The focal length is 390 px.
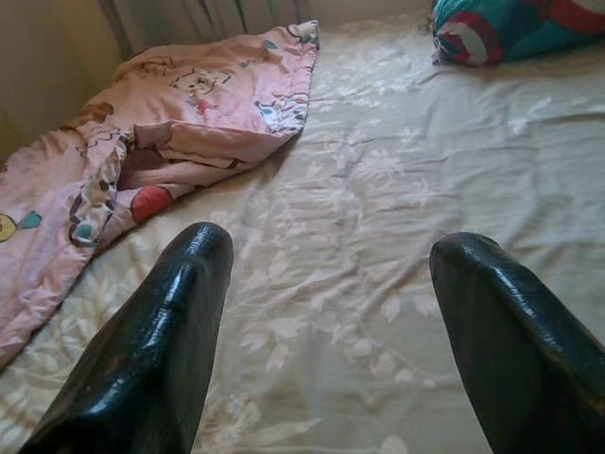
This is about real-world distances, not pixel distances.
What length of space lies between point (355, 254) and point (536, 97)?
51.8 centimetres

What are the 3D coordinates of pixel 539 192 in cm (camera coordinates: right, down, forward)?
(32.2, -4.9, 50.6)

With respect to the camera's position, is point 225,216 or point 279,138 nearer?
point 225,216

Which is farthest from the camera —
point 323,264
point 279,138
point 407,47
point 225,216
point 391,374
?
point 407,47

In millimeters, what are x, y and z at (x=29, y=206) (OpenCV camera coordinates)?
(-437, -35, 599)

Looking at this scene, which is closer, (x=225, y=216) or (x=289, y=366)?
(x=289, y=366)

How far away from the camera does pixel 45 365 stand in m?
0.416

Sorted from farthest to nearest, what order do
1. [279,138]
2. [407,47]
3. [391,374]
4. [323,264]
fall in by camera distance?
[407,47]
[279,138]
[323,264]
[391,374]

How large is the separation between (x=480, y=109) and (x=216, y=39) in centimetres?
109.2

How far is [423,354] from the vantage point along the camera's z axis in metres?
0.360

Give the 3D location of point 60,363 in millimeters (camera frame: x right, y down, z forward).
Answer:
(-270, 150, 416)

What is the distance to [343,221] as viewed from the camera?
532 millimetres

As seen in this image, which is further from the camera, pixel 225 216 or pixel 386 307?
pixel 225 216

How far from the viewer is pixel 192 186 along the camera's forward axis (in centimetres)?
63.5

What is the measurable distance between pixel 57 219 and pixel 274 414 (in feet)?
1.470

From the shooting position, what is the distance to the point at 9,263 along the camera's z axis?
0.505 meters

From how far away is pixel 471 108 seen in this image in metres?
0.718

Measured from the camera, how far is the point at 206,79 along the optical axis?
1.037 metres

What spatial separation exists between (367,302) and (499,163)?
0.333 meters

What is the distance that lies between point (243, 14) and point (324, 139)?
0.919 m

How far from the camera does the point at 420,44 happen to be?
1034 millimetres

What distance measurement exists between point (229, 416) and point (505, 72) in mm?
847

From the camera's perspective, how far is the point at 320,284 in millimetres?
448
